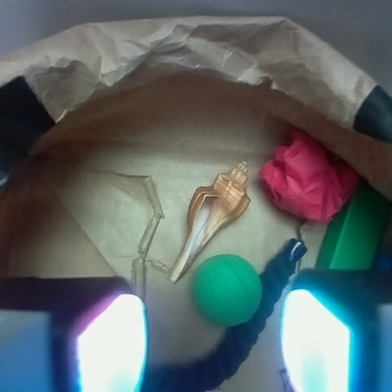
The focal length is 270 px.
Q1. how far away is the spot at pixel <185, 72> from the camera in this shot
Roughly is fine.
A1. Roughly 0.11 metres

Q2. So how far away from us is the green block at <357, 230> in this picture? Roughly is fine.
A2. Roughly 0.17 metres

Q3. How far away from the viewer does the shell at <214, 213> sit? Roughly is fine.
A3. Roughly 0.17 metres

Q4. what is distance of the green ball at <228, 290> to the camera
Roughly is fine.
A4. Roughly 0.14 metres

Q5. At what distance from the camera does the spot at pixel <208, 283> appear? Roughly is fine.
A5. Roughly 0.14 metres

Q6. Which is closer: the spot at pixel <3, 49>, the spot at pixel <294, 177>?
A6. The spot at pixel <294, 177>

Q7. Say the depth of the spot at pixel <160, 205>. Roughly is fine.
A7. Roughly 0.18 metres

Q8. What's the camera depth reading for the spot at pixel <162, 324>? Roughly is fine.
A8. Roughly 0.17 metres

